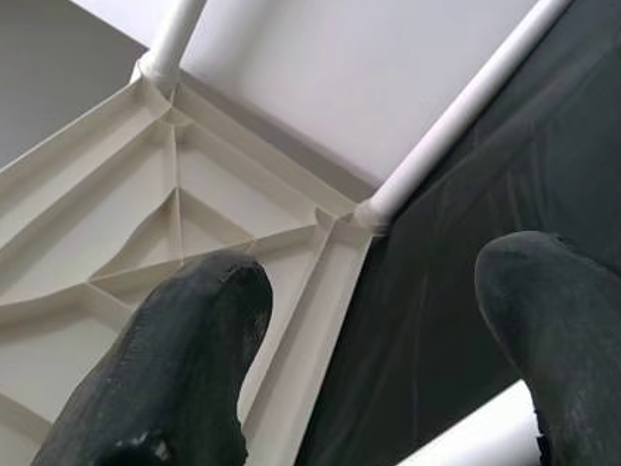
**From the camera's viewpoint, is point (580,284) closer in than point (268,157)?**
yes

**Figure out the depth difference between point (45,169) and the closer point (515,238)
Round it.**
approx. 52 cm

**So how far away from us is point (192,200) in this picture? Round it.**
approx. 73 cm

